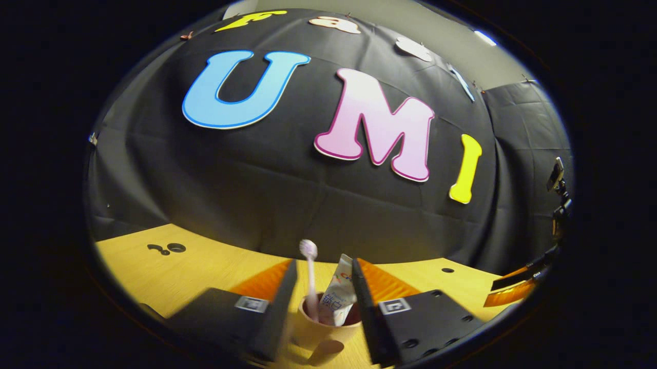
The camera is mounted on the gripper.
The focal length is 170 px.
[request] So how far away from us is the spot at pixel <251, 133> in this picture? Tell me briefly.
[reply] The range from the camera to the spot at pixel <251, 133> is 318mm.
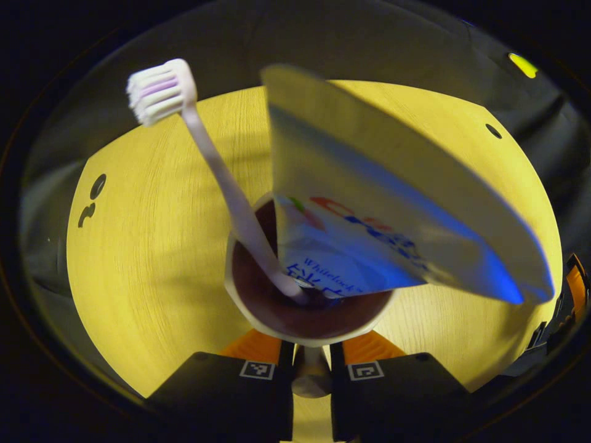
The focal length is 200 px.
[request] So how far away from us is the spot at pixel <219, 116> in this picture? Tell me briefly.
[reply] The range from the camera to the spot at pixel <219, 116> is 225mm.
